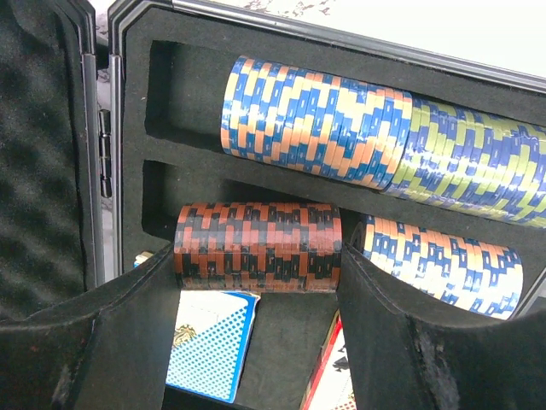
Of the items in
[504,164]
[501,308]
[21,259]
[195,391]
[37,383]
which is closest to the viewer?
[37,383]

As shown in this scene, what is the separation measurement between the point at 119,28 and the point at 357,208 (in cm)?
12.2

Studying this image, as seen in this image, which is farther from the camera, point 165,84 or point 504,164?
point 165,84

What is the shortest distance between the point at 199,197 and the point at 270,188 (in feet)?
0.166

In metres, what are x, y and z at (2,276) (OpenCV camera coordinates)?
(-0.140, 0.035, 0.169)

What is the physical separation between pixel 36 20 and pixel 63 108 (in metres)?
0.035

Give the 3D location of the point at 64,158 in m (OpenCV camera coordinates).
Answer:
(-0.102, -0.024, 0.159)

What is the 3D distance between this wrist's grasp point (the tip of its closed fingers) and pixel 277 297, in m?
0.036

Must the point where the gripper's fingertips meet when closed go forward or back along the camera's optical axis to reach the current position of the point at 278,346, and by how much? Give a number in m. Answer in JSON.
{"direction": "forward", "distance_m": 0.039}

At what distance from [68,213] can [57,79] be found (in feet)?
0.219

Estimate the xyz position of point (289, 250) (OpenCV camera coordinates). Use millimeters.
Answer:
(5, 17, 131)

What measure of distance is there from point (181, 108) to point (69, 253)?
103 millimetres

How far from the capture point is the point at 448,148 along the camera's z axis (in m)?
0.117

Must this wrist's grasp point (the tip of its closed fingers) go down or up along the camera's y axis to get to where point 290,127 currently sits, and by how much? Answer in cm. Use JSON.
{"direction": "up", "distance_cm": 4.8}

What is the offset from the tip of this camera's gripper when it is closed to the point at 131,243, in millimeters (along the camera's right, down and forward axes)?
(-69, -1, 24)

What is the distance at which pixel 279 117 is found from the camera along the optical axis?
119 millimetres

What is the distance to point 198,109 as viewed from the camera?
0.524 feet

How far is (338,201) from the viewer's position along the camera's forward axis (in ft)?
0.479

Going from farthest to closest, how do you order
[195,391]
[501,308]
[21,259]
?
1. [21,259]
2. [501,308]
3. [195,391]

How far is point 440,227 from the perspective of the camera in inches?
5.68

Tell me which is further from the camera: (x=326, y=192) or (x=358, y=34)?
(x=326, y=192)

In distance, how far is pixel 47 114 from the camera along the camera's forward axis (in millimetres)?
149

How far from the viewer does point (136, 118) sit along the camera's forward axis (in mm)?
145

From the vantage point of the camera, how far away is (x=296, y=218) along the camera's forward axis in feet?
0.453

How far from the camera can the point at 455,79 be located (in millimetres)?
121

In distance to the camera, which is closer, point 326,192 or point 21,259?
point 326,192
